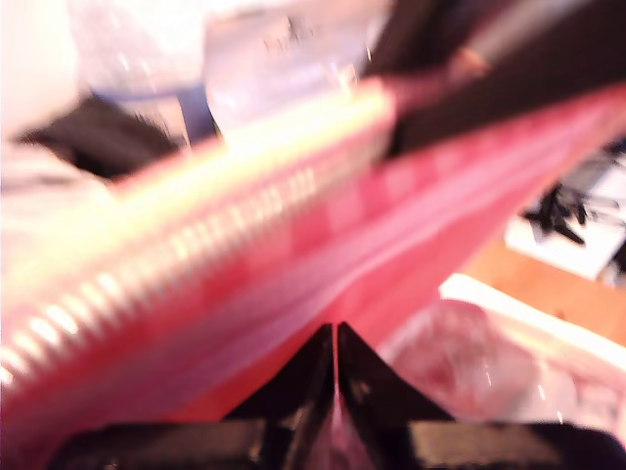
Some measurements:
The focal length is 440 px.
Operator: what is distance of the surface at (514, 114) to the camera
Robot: Looks like 6.8 cm.
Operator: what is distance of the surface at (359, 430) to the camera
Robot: Looks like 9.3 cm.
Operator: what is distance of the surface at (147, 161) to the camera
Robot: Looks like 42.3 cm.
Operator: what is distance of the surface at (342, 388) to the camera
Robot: Looks like 11.1 cm.
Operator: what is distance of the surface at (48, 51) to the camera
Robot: Looks like 47.5 cm.
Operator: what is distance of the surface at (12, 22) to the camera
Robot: Looks like 44.5 cm.
